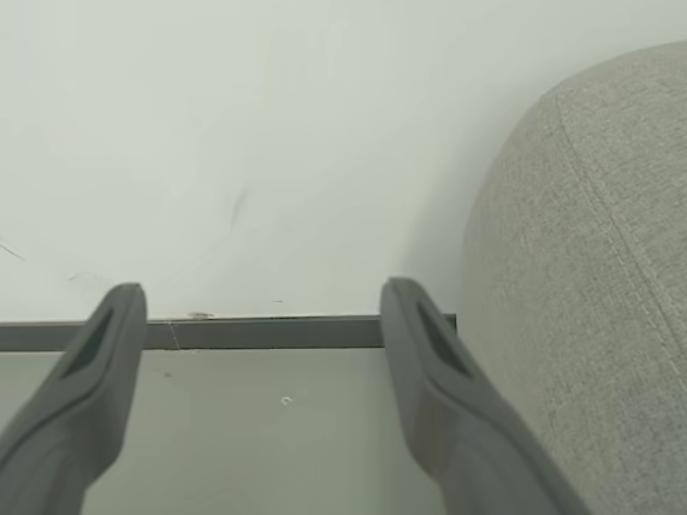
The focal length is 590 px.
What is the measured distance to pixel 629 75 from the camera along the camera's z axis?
12.84 inches

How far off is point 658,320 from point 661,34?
0.27 m

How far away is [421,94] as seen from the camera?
447 millimetres

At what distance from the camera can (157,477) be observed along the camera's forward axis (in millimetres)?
532

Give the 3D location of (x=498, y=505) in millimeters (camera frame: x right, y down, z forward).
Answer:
(17, 28, 70)

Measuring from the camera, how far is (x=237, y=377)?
24.43 inches

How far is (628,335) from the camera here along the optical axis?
0.743 feet

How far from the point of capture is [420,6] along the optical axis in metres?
0.41

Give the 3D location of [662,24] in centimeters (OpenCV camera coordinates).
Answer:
(19.5, -14.4, 41.1)

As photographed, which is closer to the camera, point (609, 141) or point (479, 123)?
point (609, 141)

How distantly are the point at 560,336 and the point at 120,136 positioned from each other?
36.4 cm

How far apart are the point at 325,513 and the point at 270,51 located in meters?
0.38

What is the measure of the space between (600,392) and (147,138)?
1.236 ft

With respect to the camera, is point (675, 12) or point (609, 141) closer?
point (609, 141)

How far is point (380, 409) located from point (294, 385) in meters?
0.09

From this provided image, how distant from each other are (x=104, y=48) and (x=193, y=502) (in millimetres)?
389

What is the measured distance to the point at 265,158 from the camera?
0.48 m

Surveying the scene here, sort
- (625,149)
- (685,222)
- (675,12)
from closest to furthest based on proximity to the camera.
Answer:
(685,222)
(625,149)
(675,12)

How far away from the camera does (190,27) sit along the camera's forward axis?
41.1cm

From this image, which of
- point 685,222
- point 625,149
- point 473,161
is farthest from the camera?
point 473,161

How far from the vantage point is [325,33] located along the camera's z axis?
1.362ft

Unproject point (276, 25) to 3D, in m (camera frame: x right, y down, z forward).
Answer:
(-0.046, -0.158, 0.411)

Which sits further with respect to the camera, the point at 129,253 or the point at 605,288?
the point at 129,253
